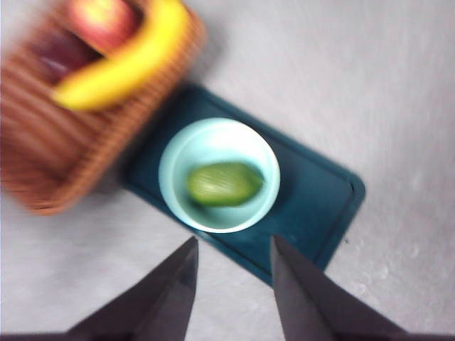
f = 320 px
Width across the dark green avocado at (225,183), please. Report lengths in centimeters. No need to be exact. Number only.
5
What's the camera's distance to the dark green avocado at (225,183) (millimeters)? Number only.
338
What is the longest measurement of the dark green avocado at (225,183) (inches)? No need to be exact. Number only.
3
